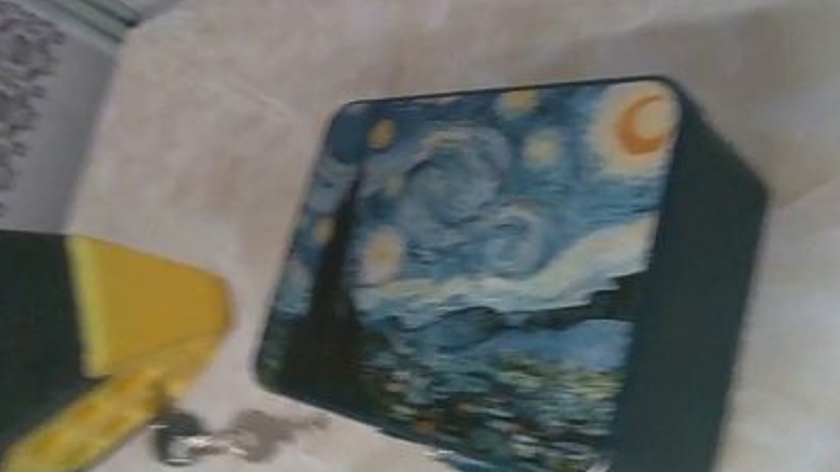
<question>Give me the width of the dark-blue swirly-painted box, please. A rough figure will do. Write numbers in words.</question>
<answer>one hundred eighty-one millimetres</answer>
